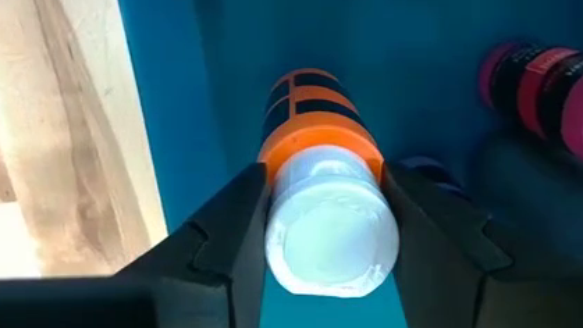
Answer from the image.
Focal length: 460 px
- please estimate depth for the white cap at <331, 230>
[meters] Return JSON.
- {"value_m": 0.086}
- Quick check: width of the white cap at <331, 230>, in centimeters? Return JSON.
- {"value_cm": 2.4}
